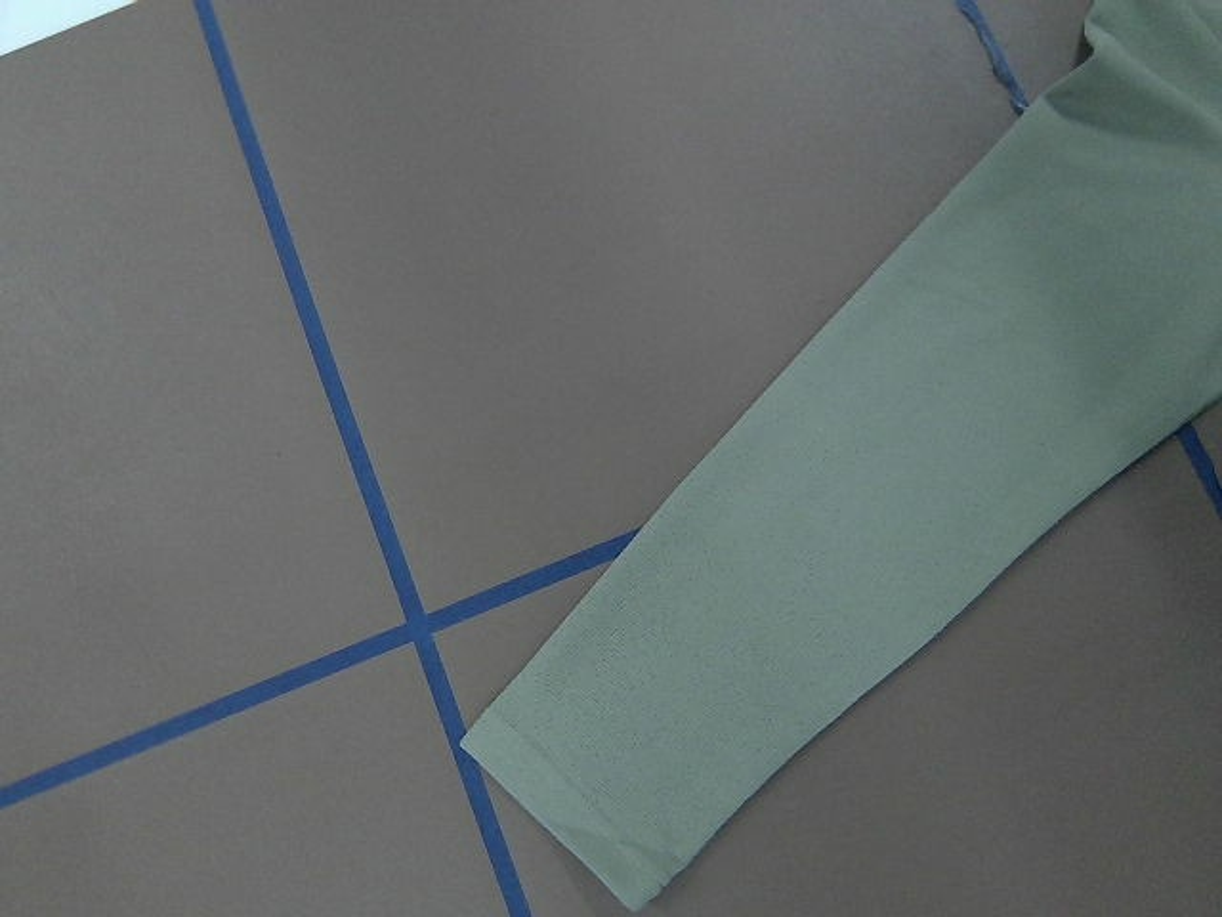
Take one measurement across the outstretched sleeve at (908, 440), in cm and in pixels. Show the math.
Real size ≈ 15.1 cm
Endpoints: (803, 349), (1030, 545)
Size in the image = √((1030 − 803)² + (545 − 349)²) = 300 px
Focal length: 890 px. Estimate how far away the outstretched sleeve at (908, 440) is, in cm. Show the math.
Distance = focal length × real size / size in the image = 890 × 15.1 / 300 = 44.8 cm
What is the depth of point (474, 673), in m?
0.451
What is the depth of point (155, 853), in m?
0.444
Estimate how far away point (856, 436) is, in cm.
46.1
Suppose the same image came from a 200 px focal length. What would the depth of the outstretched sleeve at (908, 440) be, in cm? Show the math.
Distance = focal length × real size / size in the image = 200 × 15.1 / 300 = 10.1 cm
